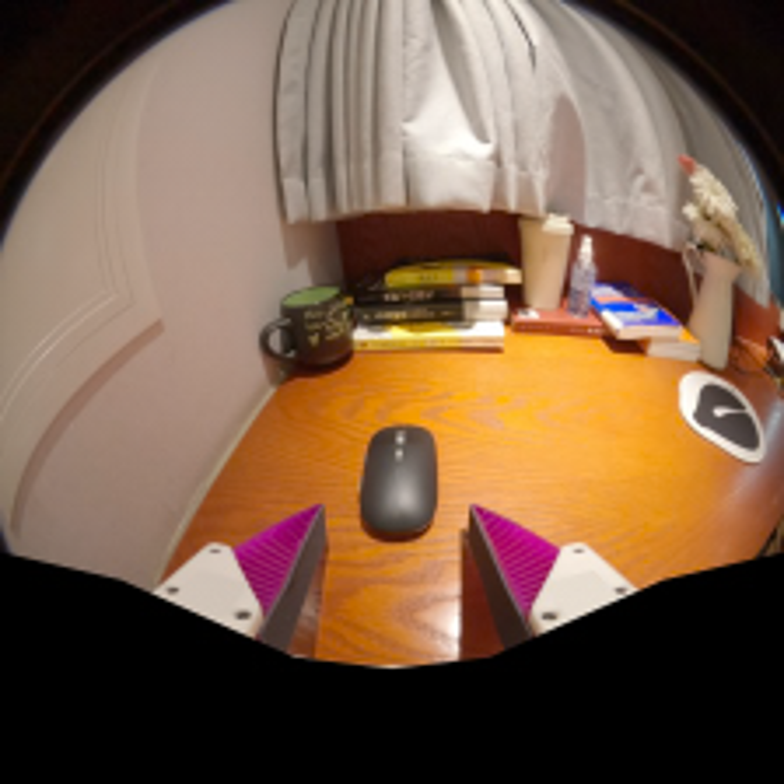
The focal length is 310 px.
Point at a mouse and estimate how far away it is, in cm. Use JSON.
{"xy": [397, 491], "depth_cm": 20.8}
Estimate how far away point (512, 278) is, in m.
0.406
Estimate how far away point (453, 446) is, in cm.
27.4
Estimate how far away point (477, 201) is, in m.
0.289
